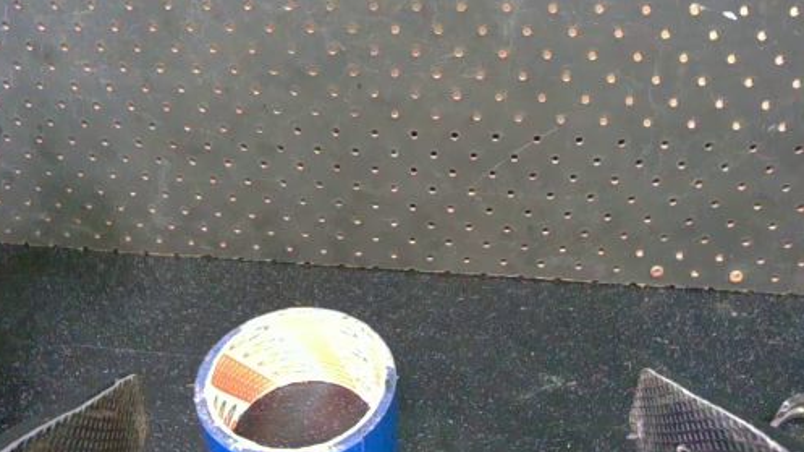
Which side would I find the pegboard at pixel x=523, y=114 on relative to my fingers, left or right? right
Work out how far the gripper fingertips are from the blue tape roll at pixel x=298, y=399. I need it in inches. 8.1 inches
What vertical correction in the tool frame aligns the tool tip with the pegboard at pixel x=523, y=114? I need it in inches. 0.9 inches down
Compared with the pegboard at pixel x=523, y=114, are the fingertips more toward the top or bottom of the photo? bottom
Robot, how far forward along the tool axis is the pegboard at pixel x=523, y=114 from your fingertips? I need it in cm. 24.1 centimetres
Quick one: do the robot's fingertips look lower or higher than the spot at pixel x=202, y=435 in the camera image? higher
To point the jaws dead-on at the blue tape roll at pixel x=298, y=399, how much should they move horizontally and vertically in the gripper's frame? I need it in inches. 2.0 inches left; 5.9 inches down
